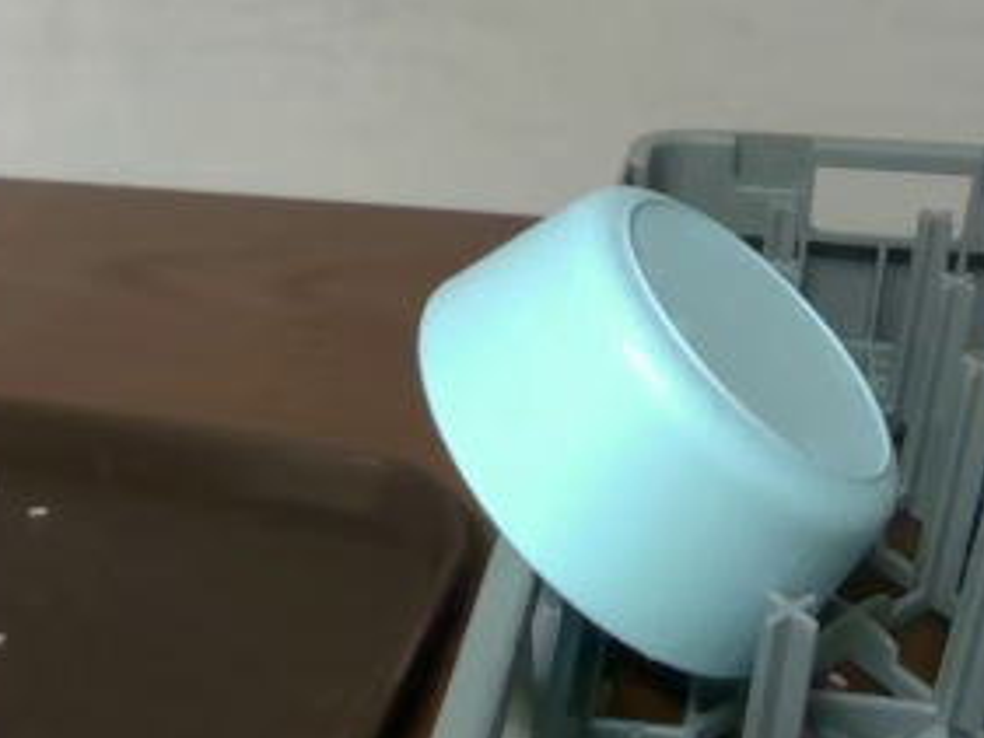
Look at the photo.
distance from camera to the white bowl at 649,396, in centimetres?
21.9
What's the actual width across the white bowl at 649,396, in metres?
0.101
